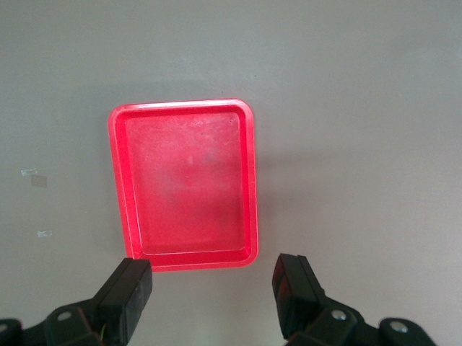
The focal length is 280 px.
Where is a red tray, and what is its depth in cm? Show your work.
Location: (183, 156)
Endpoints: (179, 102), (188, 268)
Apparent size = √((188 − 179)² + (268 − 102)²) = 166 px
True size ≈ 32.9 cm
Depth = focal length × true size / apparent size = 280 × 32.9 / 166 = 55.5 cm
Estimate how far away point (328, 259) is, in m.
0.604
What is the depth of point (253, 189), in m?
0.537
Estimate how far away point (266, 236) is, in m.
0.589
